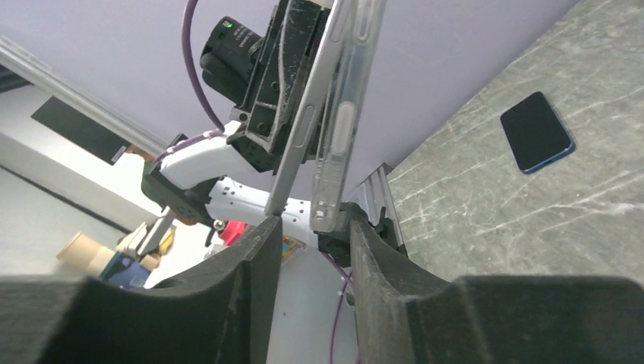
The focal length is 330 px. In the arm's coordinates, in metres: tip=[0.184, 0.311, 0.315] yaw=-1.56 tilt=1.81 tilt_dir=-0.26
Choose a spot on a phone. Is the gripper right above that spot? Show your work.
Phone: pixel (540, 139)
Where the gripper would land: below the picture
Offset right in the picture ≈ 0.135 m
Offset up in the picture ≈ 0.311 m
Picture right, in the arm's axes = (cos(yaw), sin(yaw)) = (cos(-1.56), sin(-1.56)) = (0.011, -1.000)
Picture up, in the arm's axes = (-sin(yaw), cos(yaw)) = (1.000, 0.011)
Move = offset right × picture right + offset up × picture up = 0.135 × (0.011, -1.000) + 0.311 × (1.000, 0.011) = (0.312, -0.132) m
New position = tip + move = (0.184, 0.311) + (0.312, -0.132) = (0.496, 0.179) m
Length of the move = √(0.312² + (-0.132)²) = 0.339 m
Lined up (within 0.02 m)? 0.339 ≥ 0.02, so no
